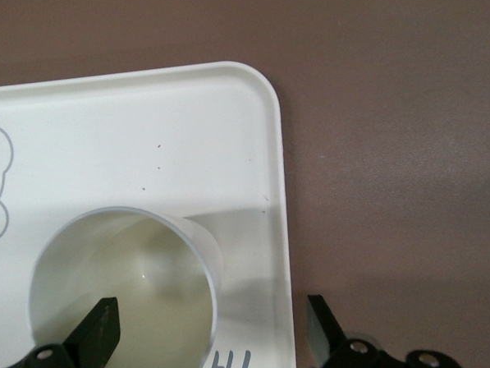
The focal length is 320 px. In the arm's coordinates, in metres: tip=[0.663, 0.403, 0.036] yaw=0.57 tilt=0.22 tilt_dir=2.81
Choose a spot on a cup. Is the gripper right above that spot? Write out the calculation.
Cup: at (155, 262)
Going straight down, the gripper lands at: (222, 286)
Gap right in the picture ~ -0.042 m
Gap up in the picture ~ 0.014 m
Picture right, in the arm's axes = (cos(yaw), sin(yaw)) = (cos(0.57), sin(0.57)) = (0.842, 0.540)
Picture up, in the arm's axes = (-sin(yaw), cos(yaw)) = (-0.540, 0.842)
Move = gap right * picture right + gap up * picture up = -0.042 * (0.842, 0.540) + 0.014 * (-0.540, 0.842) = (-0.043, -0.011) m
Goal = tip + move = (0.663, 0.403) + (-0.043, -0.011) = (0.620, 0.392) m
Length of the move = sqrt((-0.043)**2 + (-0.011)**2) = 0.044 m
Lined up (within 0.02 m)? 0.044 >= 0.02, so no
